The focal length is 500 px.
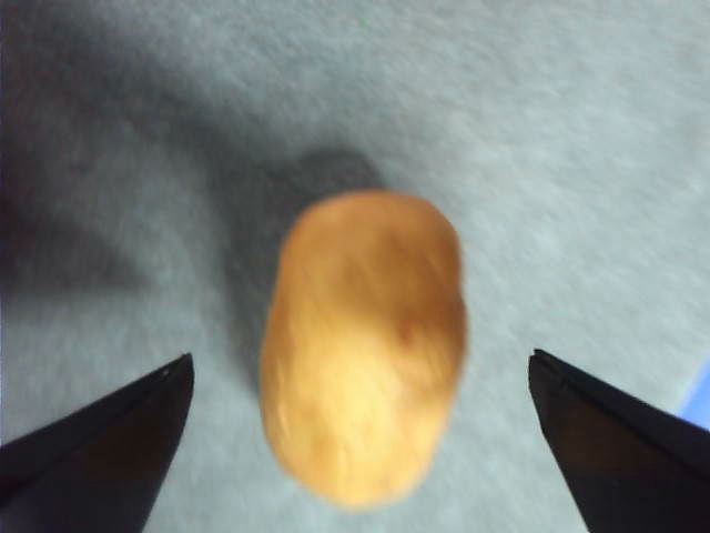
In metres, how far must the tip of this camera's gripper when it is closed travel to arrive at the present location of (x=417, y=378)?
0.016

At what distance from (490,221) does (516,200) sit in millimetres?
11

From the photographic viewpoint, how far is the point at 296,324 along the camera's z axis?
0.398ft

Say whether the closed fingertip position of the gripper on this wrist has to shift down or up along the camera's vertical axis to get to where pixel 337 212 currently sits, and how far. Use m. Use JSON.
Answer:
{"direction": "up", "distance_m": 0.041}

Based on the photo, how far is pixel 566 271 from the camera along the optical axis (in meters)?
0.185

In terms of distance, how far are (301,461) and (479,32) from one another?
0.139 metres

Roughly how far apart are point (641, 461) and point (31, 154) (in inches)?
6.75

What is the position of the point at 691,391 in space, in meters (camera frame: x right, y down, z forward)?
(0.134, 0.051, 0.207)

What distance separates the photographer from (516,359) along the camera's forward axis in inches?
7.49

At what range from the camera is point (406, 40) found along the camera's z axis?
158mm

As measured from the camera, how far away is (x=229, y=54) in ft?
0.495

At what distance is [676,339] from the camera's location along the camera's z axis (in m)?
0.200

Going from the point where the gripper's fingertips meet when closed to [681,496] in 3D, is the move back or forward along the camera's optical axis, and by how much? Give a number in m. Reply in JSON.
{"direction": "back", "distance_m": 0.052}

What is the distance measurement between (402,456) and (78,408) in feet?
0.362

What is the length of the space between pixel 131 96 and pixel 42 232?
49 mm

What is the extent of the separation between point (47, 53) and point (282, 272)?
93 millimetres

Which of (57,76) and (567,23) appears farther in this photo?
(567,23)

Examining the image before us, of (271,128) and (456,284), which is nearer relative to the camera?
(456,284)

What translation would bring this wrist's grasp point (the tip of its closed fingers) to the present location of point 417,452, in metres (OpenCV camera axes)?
(0.014, 0.022, 0.000)

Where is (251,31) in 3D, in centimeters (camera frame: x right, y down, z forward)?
(-3.3, -7.0, 15.1)

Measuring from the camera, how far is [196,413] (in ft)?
0.572

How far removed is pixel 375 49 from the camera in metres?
0.157

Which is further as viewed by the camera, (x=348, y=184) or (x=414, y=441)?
(x=348, y=184)

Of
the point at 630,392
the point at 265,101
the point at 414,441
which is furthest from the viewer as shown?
the point at 630,392

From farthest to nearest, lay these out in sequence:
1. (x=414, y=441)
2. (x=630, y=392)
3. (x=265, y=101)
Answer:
(x=630, y=392)
(x=265, y=101)
(x=414, y=441)

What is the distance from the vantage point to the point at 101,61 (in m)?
0.146

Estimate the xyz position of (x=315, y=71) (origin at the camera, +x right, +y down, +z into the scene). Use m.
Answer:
(-0.015, -0.060, 0.156)
